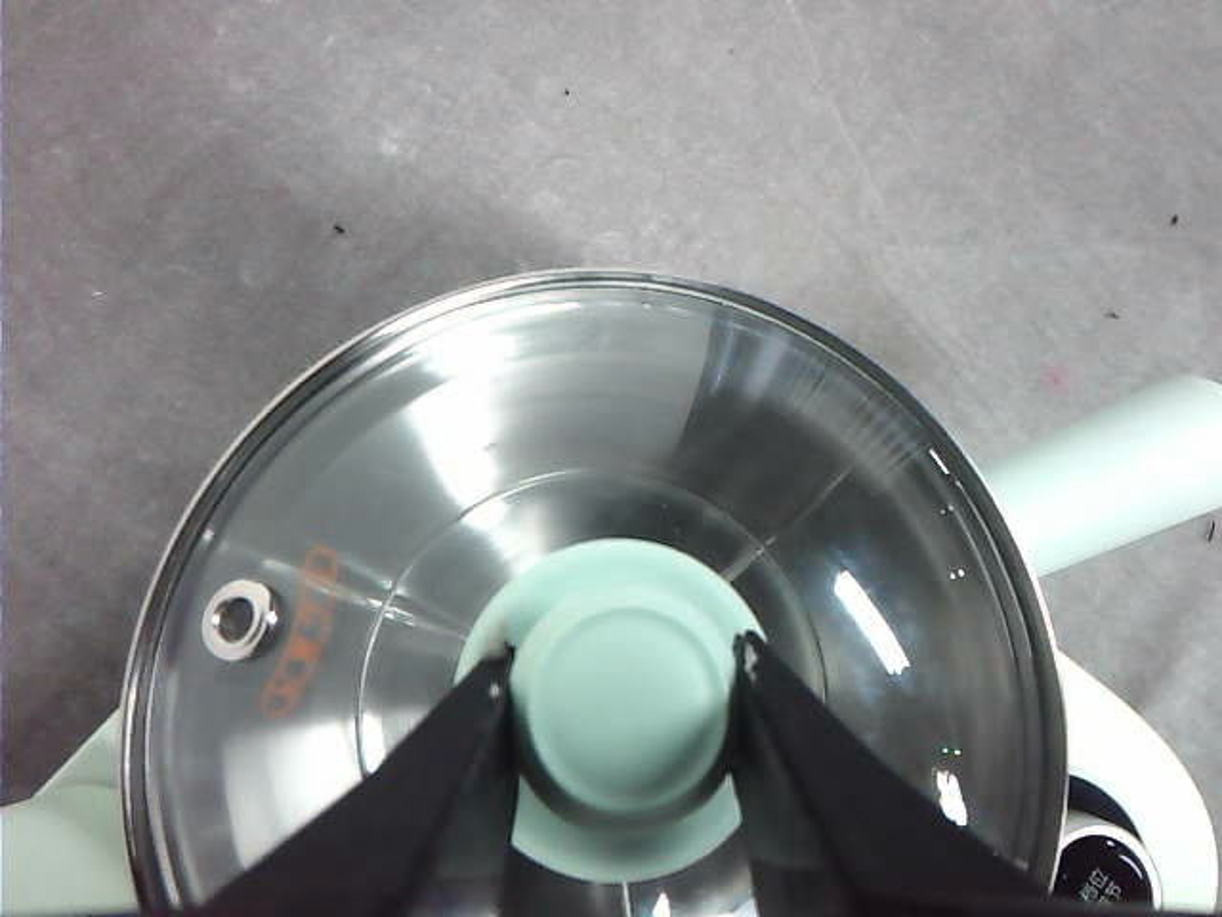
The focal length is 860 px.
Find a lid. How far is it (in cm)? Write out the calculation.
Location: (451, 514)
Endpoints: (156, 584), (1040, 599)
Size in pixels = √((1040 - 156)² + (599 - 584)²) = 884 px
Real size ≈ 15.2 cm
Distance = focal length × real size / size in pixels = 860 × 15.2 / 884 = 14.8 cm
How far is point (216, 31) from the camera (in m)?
0.338
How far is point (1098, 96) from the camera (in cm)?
35.8
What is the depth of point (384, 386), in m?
0.154
